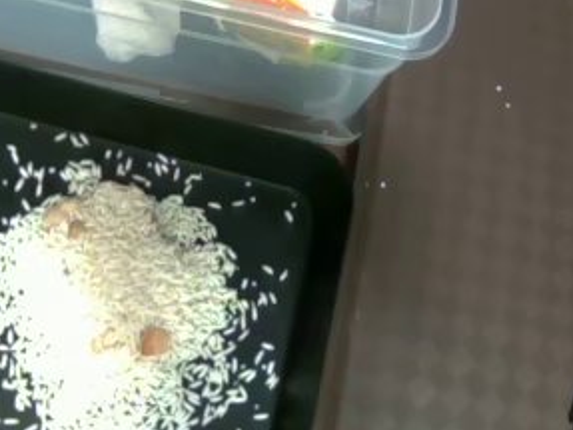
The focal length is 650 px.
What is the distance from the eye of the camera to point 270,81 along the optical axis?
298 millimetres

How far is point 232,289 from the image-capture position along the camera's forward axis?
310 mm

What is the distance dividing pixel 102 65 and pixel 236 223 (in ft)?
0.33

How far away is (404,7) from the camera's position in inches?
11.59

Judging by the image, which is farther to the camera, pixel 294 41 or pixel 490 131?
pixel 490 131

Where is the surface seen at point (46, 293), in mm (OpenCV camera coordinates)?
(-108, 35, 291)

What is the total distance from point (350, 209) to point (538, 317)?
0.12m

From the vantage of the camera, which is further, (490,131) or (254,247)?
(490,131)

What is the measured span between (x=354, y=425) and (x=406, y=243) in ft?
0.30

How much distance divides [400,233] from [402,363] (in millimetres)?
64

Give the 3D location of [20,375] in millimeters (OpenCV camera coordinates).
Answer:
(-115, 69, 283)

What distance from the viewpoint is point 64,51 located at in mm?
305

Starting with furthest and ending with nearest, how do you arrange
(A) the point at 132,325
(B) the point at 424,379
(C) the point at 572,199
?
(C) the point at 572,199
(B) the point at 424,379
(A) the point at 132,325

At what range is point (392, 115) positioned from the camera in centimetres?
35.1

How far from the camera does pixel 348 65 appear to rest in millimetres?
268

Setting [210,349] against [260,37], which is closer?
[260,37]

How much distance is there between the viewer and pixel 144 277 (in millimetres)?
292

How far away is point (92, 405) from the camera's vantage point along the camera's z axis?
0.28 m

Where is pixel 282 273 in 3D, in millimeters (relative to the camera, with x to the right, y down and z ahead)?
(-2, 28, 317)

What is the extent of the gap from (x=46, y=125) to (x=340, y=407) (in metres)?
0.20

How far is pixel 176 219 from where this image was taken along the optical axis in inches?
12.33

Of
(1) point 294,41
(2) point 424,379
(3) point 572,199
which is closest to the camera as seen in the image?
(1) point 294,41

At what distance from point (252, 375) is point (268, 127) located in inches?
4.80
